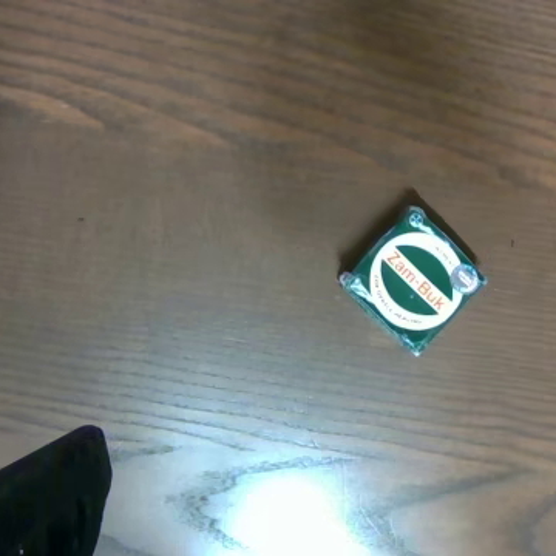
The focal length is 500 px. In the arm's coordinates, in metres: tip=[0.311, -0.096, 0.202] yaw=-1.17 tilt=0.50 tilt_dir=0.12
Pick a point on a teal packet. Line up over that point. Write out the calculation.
Teal packet: pixel (416, 278)
Going straight down, the gripper lands at: (297, 341)
Error right in the image ≈ 0.067 m
Error up in the image ≈ 0.039 m
Image right, in the arm's axes = (cos(yaw), sin(yaw)) = (cos(-1.17), sin(-1.17)) = (0.390, -0.921)
Image up, in the arm's axes = (-sin(yaw), cos(yaw)) = (0.921, 0.390)
Move = error right * image right + error up * image up = 0.067 * (0.390, -0.921) + 0.039 * (0.921, 0.390) = (0.062, -0.046) m
Target = tip + move = (0.311, -0.096) + (0.062, -0.046) = (0.373, -0.142) m
Distance to move = sqrt(0.062^2 + (-0.046)^2) = 0.077 m
Lined up before the move (within 0.02 m)? 0.077 >= 0.02, so no
